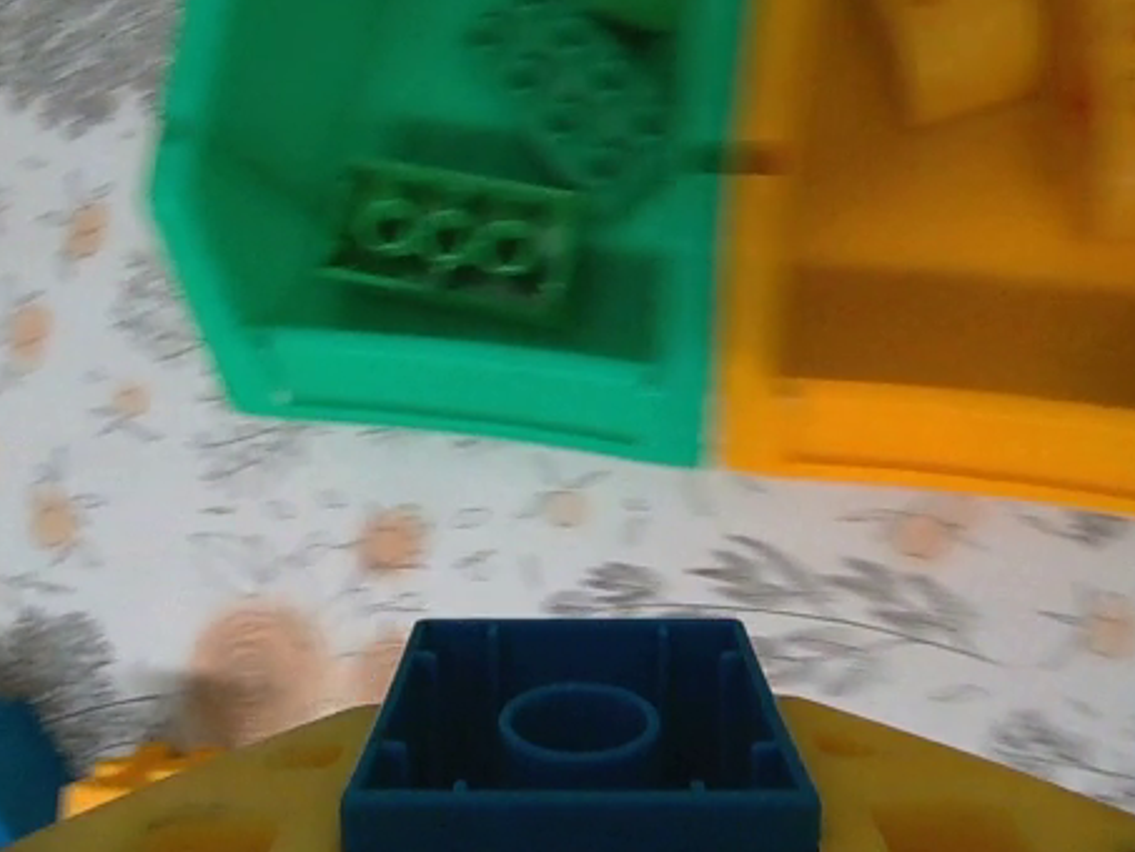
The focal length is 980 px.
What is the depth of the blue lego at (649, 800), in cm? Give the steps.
Actual size: about 3.2 cm
Endpoints: (344, 800), (818, 800)
Apparent size = 818 - 344 = 474 px
Distance = focal length * actual size / apparent size = 980 * 3.2 / 474 = 6.6 cm
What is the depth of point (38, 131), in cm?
30.2
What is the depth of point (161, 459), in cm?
28.1
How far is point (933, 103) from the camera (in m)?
0.24
